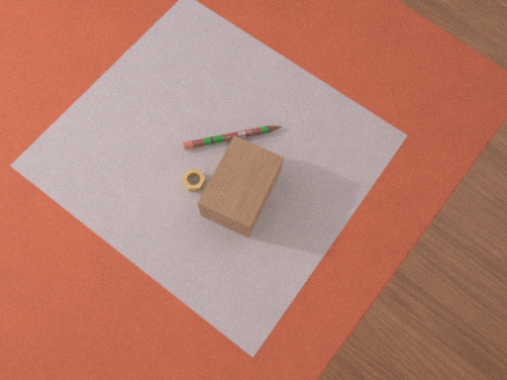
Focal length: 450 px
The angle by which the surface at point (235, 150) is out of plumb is 90 deg.
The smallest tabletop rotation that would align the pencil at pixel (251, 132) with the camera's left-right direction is 13 deg.
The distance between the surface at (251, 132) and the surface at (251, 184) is 3.0 inches.
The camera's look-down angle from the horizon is 70 deg.
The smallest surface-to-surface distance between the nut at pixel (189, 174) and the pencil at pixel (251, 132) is 1.0 inches.
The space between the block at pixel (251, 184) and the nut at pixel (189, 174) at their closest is 0.5 inches.
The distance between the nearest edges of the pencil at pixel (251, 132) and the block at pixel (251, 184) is 0.5 inches.
